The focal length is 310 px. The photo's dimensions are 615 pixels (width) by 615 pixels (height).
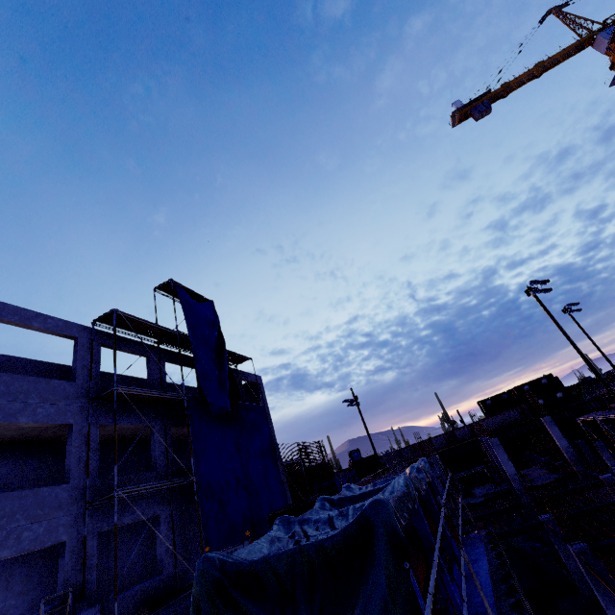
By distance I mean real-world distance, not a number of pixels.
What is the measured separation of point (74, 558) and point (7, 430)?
5699 mm

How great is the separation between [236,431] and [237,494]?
135 inches

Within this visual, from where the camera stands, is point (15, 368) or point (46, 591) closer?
point (46, 591)

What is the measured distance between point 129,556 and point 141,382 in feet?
31.8

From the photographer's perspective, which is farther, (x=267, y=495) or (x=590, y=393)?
(x=590, y=393)

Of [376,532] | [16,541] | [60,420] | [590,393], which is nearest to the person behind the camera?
[376,532]

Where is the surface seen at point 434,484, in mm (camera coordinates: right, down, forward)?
(3088, 4299, 7457)

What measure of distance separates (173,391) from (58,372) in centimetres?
816

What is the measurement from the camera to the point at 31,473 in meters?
13.8

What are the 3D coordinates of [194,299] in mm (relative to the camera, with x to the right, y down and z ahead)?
(-8399, -608, 22875)

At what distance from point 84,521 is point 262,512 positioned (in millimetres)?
9253

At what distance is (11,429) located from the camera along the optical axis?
12242 millimetres

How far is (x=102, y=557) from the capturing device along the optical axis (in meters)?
14.7

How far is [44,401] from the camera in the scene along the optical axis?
12.0 m

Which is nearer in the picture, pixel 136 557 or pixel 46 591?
pixel 46 591

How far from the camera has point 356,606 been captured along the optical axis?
2.56 metres

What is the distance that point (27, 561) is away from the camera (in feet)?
40.8

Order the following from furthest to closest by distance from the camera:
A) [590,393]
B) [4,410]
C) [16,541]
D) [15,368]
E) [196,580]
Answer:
[590,393], [15,368], [4,410], [16,541], [196,580]

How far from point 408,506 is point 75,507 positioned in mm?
13167

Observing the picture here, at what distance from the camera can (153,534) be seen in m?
17.4

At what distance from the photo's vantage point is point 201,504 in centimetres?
1410

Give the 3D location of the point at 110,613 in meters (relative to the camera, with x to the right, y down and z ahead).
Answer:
(-6.90, 10.75, 10.80)

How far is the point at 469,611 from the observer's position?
4.35m
